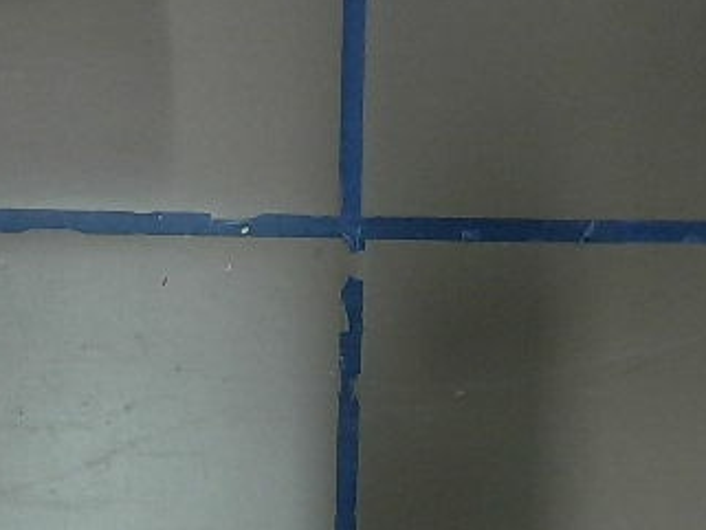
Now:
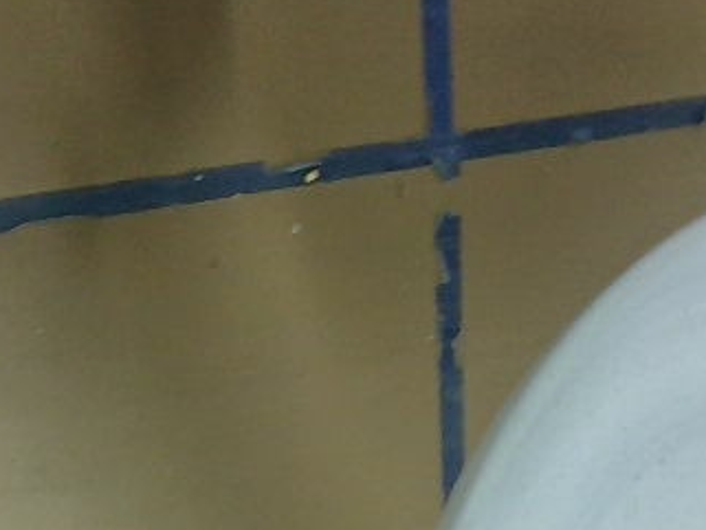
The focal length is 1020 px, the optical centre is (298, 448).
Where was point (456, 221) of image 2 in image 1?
[359, 284]
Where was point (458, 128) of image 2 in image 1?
[365, 214]
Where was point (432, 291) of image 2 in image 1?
[336, 336]
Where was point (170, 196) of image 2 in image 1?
[137, 227]
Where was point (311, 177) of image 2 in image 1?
[245, 231]
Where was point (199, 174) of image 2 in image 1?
[160, 215]
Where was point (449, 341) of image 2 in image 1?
[348, 380]
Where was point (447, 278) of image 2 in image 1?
[349, 328]
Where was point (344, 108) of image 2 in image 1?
[275, 185]
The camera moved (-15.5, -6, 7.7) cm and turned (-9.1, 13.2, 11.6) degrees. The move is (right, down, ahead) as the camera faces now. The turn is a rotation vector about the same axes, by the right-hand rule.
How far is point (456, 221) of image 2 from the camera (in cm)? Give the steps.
In image 1: (359, 284)
Lens distortion: small
Corrected for the turn = (359, 284) rotated by (9.1, -13.2, -11.6) degrees = (67, 123)
Disparity in x = 67 - 456 = -389 px
Pixels from centre = 67 - 298 = -231 px
Depth = (focal length · move right - pixels from centre · move ahead) / disparity = (1020 · (-15.5) - (-231) · 7.7) / (-389) = (-15810 - (-1778.7)) / (-389) = -14031.3 / (-389) = 36.1 cm
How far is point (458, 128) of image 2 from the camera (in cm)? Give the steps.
In image 1: (365, 214)
Lens distortion: small
Corrected for the turn = (365, 214) rotated by (9.1, -13.2, -11.6) degrees = (57, 45)
Disparity in x = 57 - 458 = -401 px
Pixels from centre = 57 - 298 = -241 px
Depth = (focal length · move right - pixels from centre · move ahead) / disparity = (1020 · (-15.5) - (-241) · 7.7) / (-401) = (-15810 - (-1855.7)) / (-401) = -13954.3 / (-401) = 34.8 cm
